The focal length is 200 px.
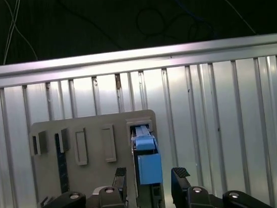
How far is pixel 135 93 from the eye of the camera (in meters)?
0.34

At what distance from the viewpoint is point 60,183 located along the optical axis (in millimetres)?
307

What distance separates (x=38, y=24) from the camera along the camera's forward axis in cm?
116.2

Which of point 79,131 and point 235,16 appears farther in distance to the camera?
point 235,16

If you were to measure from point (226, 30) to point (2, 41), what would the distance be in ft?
4.37

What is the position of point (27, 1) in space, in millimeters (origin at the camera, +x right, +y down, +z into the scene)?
(-655, -608, 1156)

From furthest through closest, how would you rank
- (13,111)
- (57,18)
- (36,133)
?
1. (57,18)
2. (13,111)
3. (36,133)

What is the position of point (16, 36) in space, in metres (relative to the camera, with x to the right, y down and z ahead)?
(-0.721, -0.399, 1.162)

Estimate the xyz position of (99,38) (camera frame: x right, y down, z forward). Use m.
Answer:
(-0.232, -0.388, 1.169)

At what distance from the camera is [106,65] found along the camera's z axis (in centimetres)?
34.1

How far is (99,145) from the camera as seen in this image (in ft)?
1.09

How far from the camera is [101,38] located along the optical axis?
116.9cm

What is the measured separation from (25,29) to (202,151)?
124.4 centimetres

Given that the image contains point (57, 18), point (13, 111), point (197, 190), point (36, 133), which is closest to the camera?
point (197, 190)

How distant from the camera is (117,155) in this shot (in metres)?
0.33

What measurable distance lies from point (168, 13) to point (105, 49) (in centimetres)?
42.7

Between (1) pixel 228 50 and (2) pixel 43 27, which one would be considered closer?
(1) pixel 228 50

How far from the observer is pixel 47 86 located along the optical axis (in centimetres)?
34.7

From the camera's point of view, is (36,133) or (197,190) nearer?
(197,190)

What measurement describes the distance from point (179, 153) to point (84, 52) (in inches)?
39.17

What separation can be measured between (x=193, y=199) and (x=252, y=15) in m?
1.39

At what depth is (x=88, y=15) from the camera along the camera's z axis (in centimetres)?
116.2

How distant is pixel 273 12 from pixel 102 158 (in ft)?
4.53
